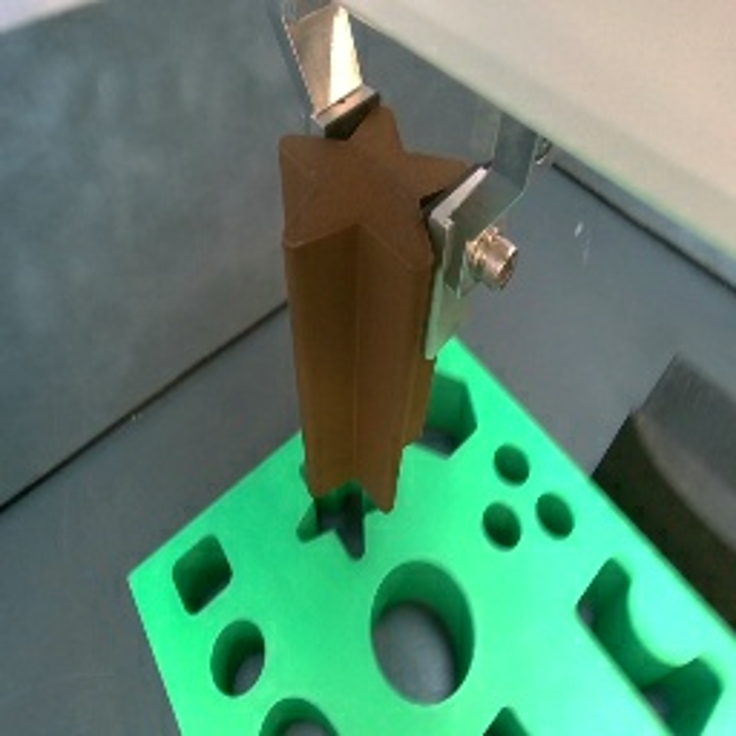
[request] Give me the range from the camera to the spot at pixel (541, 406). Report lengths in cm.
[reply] 34.8
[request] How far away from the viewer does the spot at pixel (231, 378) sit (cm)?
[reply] 36.0
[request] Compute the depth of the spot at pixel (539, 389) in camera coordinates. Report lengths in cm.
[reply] 35.6
